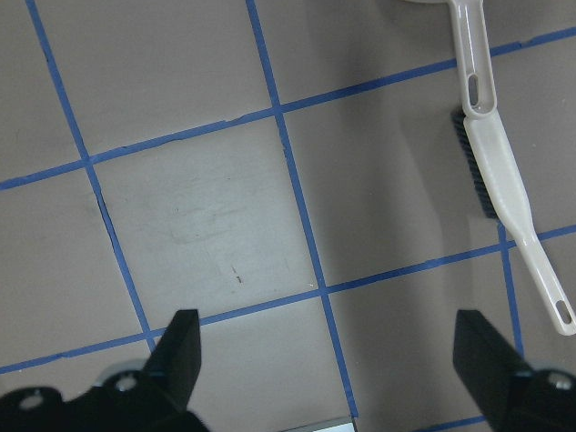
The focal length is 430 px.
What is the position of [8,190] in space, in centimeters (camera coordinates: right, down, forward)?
(-34.1, -3.1, 52.3)

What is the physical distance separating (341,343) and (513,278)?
24.1 cm

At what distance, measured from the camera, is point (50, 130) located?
50.8 cm

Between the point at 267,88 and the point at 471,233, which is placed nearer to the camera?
the point at 267,88

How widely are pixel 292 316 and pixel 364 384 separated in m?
0.141

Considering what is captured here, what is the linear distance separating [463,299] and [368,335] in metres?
0.133

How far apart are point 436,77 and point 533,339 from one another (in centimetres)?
37.3

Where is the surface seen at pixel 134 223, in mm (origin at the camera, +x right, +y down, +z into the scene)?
(-191, 9, 533)

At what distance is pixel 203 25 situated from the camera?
484 millimetres

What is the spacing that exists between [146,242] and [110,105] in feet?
0.555

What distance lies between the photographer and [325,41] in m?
0.489

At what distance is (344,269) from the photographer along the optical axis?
54.7 centimetres

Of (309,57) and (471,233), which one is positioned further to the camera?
(471,233)

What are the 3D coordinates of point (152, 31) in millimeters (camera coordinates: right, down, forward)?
(-154, -210, 485)

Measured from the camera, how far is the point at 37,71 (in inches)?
19.46

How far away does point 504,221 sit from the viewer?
479mm

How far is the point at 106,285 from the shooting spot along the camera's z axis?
55.0 cm

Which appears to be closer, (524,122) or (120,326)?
(524,122)

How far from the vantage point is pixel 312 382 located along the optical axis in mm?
581

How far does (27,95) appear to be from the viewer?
0.500 m

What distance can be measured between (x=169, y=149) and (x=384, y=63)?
0.274m
